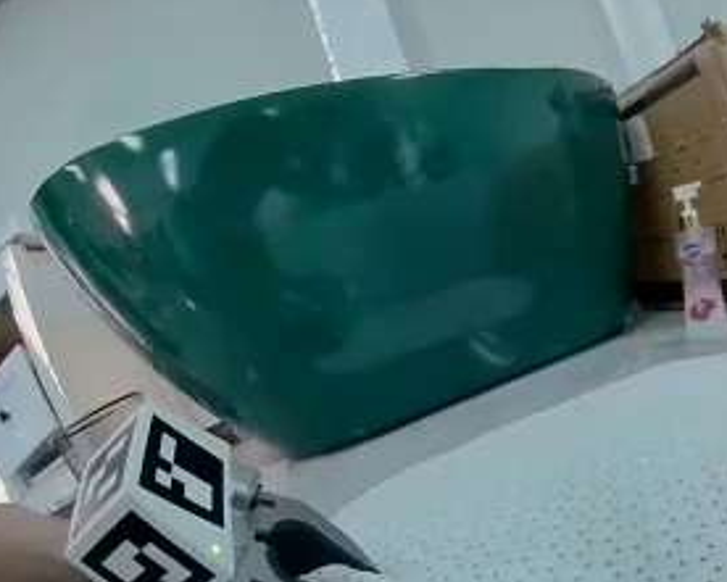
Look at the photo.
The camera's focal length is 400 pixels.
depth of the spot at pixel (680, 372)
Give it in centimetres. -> 39.4 cm
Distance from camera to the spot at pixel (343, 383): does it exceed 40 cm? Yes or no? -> yes
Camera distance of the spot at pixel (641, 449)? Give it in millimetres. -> 272 mm
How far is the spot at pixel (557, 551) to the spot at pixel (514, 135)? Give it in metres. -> 0.635 m
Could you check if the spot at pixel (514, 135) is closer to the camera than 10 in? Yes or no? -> no
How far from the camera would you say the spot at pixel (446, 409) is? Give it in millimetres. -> 672 mm
